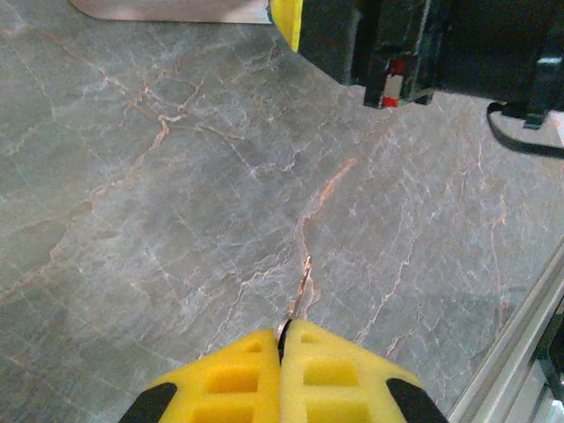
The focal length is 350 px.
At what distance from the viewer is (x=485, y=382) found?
277mm

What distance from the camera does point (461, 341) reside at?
0.888ft

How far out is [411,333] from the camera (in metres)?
0.239

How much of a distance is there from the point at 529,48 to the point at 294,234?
133 millimetres

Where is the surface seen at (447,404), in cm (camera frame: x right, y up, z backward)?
(12.0, -13.6, -24.3)

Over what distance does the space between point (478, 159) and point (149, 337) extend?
0.365 metres

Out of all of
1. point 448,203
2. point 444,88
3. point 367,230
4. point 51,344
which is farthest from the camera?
point 448,203

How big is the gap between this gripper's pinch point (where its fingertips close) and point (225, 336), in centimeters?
7.7

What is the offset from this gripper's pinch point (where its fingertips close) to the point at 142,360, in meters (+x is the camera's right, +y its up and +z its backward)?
(-0.056, -0.026, -0.046)

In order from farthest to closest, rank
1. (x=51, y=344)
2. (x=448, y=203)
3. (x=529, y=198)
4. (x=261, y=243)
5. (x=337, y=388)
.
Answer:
(x=529, y=198), (x=448, y=203), (x=261, y=243), (x=51, y=344), (x=337, y=388)

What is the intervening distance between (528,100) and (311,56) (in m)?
0.100

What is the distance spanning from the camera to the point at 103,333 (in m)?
0.134

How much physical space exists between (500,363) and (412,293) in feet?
0.416

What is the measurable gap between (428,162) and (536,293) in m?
0.208

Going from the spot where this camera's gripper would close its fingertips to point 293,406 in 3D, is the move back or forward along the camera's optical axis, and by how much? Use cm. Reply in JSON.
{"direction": "back", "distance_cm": 3.7}

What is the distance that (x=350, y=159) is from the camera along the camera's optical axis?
246 mm

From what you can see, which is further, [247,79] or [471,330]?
[471,330]

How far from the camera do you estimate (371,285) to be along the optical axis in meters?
0.227

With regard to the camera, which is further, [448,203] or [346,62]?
[448,203]

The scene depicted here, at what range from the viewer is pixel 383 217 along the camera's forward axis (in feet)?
0.825

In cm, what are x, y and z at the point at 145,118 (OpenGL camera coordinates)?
(-6.3, 4.5, -16.5)

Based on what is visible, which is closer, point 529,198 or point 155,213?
point 155,213

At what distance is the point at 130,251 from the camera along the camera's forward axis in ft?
0.484

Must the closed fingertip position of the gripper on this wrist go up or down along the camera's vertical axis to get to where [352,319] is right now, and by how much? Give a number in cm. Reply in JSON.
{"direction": "down", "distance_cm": 3.1}

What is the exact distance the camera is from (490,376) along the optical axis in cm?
28.3

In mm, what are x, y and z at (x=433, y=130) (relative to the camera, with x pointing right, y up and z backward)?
(147, 77, -326)
